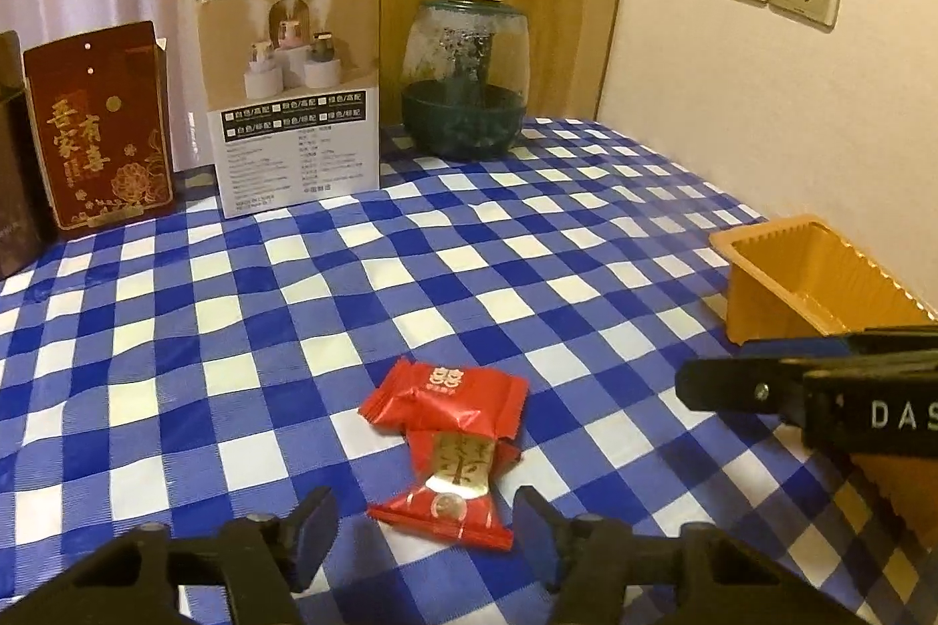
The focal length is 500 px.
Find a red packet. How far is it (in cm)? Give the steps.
Location: (481, 401)
Endpoints: (375, 390), (522, 408)
Size in the image = √((522 - 375)² + (408 - 390)²) = 148 px
Physical size ≈ 6.7 cm
Distance from the camera = focal length · physical size / size in the image = 500 · 6.7 / 148 = 22.6 cm
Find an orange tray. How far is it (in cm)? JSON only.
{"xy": [797, 281], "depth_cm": 34.4}
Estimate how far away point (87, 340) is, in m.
0.254
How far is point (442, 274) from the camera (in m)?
0.322
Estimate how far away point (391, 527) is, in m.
0.195
